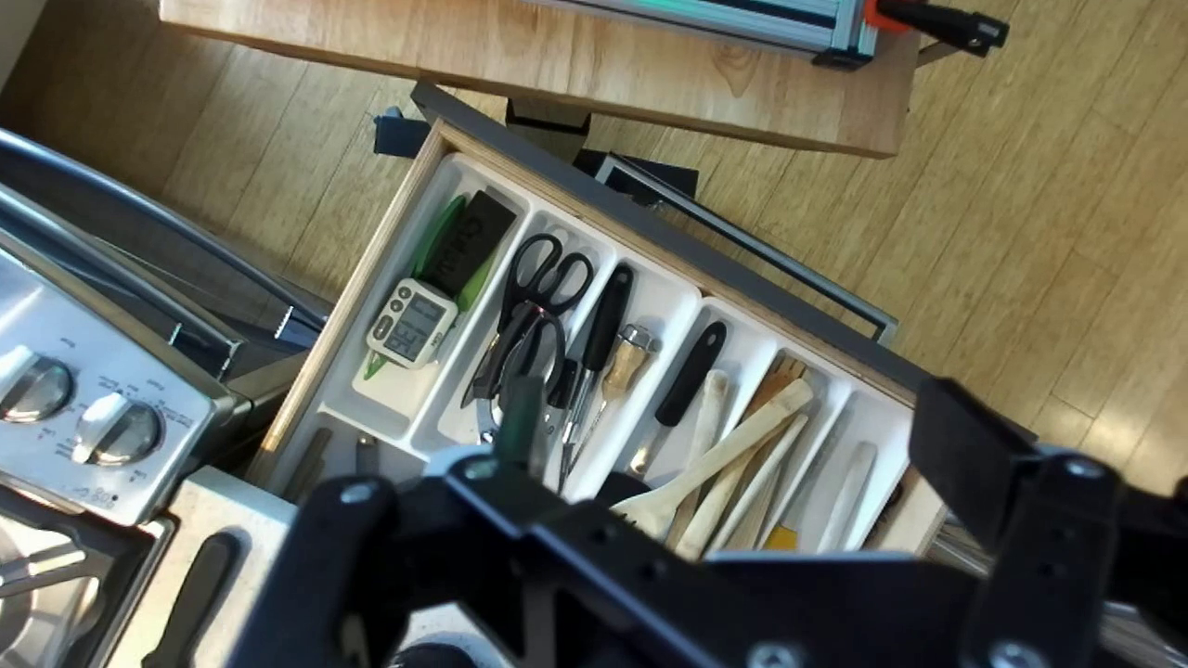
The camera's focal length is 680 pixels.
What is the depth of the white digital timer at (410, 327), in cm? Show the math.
True span: about 8.5 cm
Endpoints: (391, 361), (434, 287)
Span in the image = sqrt((434 - 391)^2 + (361 - 287)^2) = 86 px
Distance = focal length * true span / span in the image = 680 * 8.5 / 86 = 67.2 cm
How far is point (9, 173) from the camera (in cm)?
125.9
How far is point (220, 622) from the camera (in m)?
0.56
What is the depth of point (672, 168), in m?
1.43
